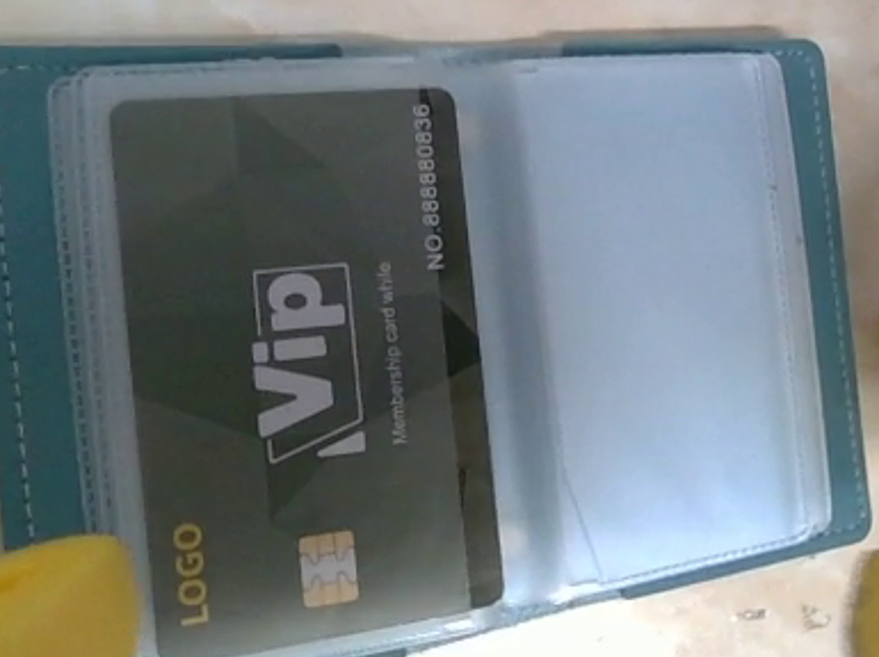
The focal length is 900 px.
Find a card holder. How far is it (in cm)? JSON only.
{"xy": [656, 379], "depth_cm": 16.4}
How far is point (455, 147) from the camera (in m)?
0.15
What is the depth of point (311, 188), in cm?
14.3
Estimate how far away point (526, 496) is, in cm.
15.3
